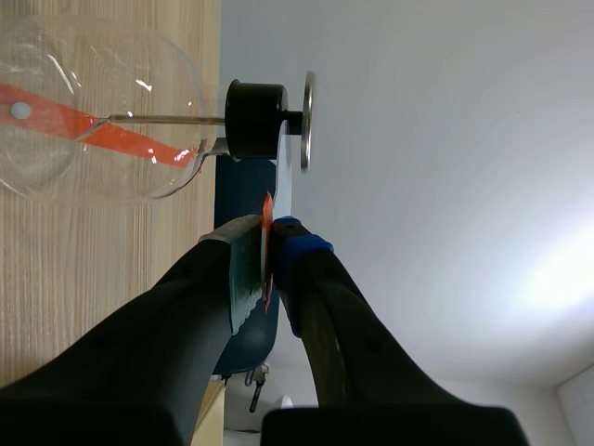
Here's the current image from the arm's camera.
> Is the surface at [358, 147] in excess of 2300 mm from the lens?
no
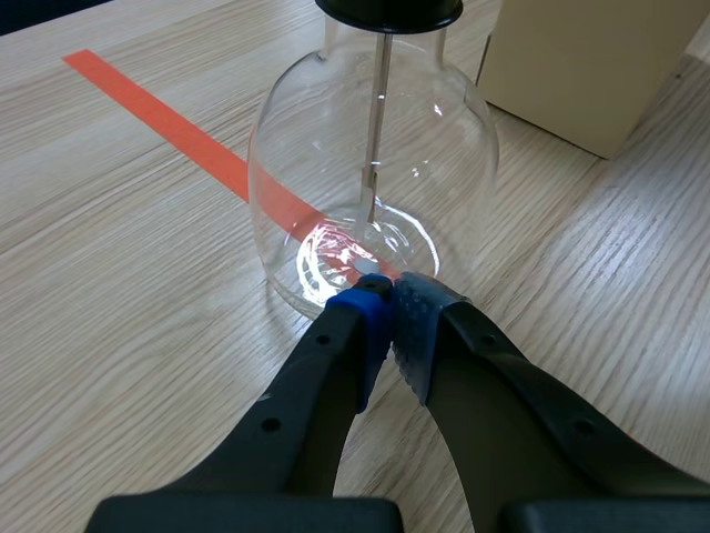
> Is the surface at [524, 189] in excess of 200 mm from the lens?
yes
